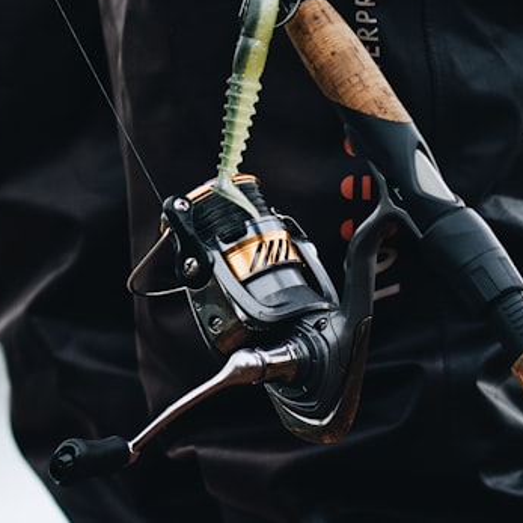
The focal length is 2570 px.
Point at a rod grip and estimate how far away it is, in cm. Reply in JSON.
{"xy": [341, 62], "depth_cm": 90.7}
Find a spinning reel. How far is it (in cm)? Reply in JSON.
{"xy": [299, 297], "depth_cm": 89.7}
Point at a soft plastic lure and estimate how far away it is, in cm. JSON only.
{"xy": [252, 48], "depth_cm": 90.5}
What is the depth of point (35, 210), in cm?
106.8
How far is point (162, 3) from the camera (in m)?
0.956
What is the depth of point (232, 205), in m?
0.908
